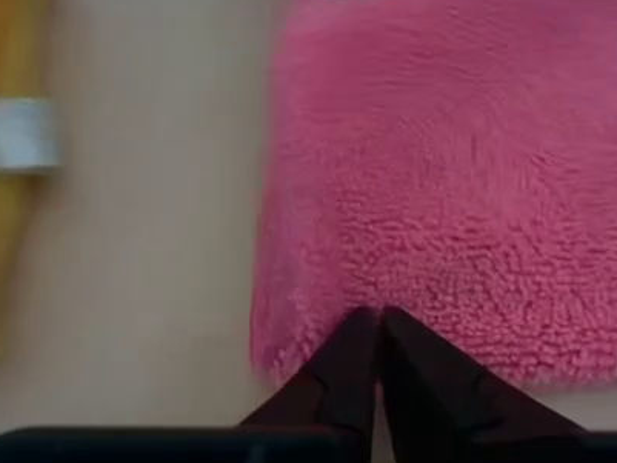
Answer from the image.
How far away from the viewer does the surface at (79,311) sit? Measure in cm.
Approximately 11.3 cm.
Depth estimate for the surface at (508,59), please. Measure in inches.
Roughly 5.7 in from the viewpoint.
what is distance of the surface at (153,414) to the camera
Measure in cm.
The surface at (153,414) sits about 10.2 cm away.
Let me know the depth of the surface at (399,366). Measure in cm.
I'd say 8.4 cm.
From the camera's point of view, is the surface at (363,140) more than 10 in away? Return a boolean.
False
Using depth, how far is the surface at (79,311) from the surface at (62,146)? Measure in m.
It's about 0.047 m.
